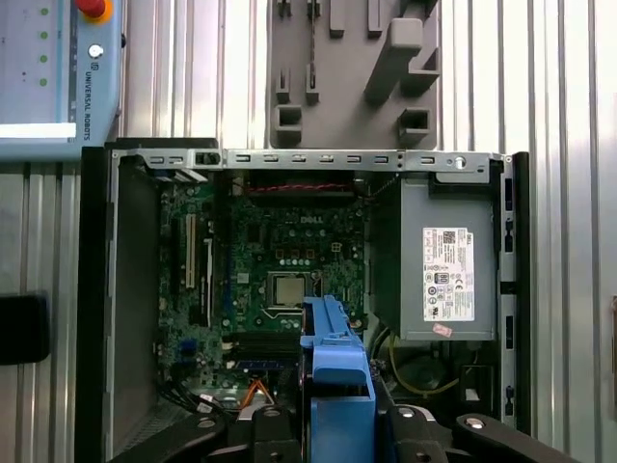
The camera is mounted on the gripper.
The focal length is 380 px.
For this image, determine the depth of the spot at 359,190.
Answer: 15.6in
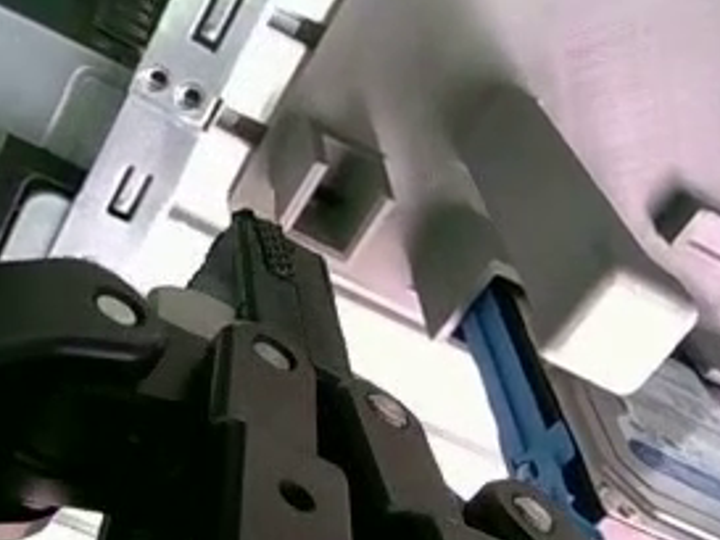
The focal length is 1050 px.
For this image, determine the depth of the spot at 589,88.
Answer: 14.7in
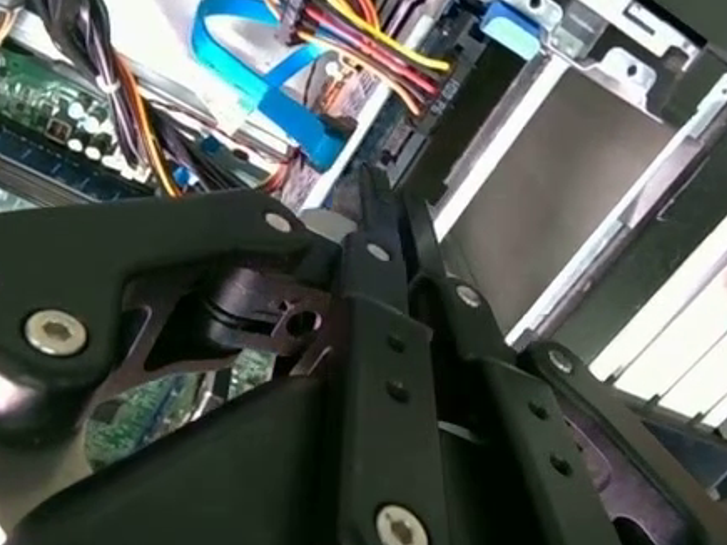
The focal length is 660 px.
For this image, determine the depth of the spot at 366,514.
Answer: 2.6in
